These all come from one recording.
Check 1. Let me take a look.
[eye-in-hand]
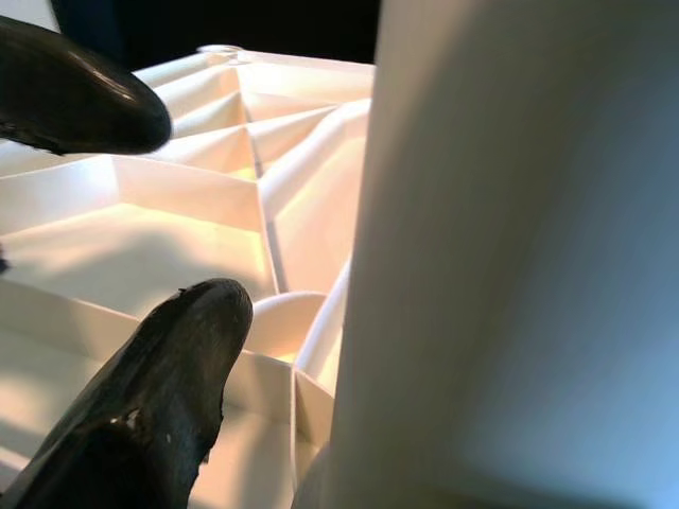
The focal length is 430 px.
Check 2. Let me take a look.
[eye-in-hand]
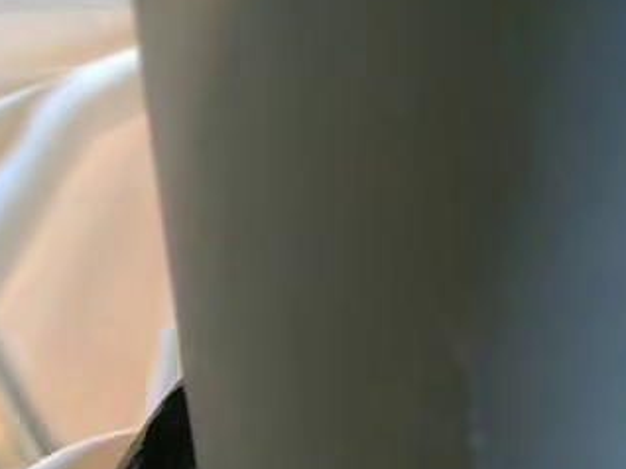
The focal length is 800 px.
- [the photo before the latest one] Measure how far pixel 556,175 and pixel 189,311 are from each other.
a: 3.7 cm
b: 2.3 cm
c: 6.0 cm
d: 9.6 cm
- c
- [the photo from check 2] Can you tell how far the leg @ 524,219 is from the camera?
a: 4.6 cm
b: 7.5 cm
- a
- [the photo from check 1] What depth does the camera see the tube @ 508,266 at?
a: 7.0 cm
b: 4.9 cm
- b
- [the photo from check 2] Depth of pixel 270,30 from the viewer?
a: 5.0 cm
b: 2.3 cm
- a
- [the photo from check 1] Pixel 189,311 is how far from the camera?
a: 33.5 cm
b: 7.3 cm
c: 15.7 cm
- b
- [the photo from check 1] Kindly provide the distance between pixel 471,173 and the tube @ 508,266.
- 1.2 cm
